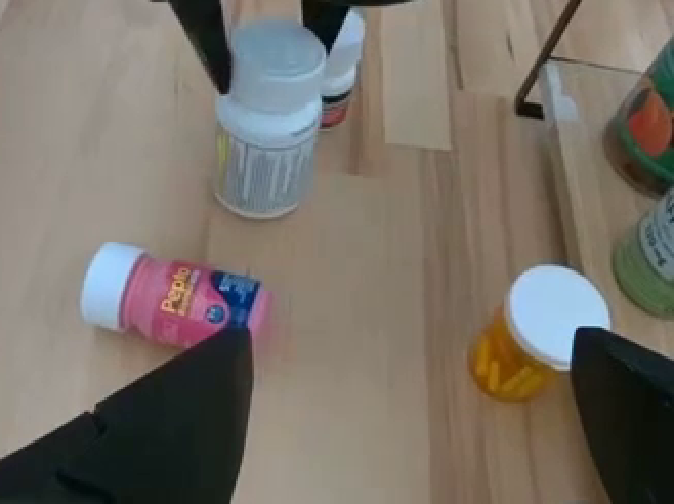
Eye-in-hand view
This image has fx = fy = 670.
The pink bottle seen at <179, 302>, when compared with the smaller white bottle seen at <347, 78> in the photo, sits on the left.
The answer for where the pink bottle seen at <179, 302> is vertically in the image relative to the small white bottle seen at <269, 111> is down.
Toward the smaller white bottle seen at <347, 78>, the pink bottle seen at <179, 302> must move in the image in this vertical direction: up.
